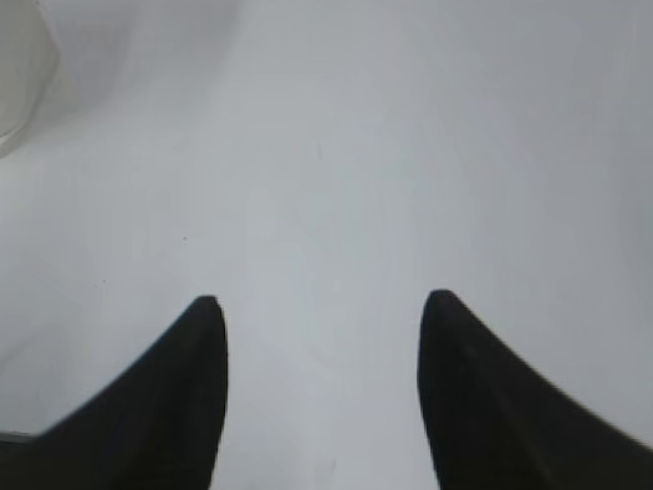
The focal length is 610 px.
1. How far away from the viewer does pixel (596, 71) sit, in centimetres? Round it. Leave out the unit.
46
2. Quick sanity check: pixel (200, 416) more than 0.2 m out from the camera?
nope
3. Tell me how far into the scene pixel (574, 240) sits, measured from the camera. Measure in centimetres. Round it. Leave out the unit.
38
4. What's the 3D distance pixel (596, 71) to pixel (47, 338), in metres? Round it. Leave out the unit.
0.42
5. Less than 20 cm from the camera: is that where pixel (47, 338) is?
nope
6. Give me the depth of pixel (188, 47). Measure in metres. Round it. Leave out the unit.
0.47
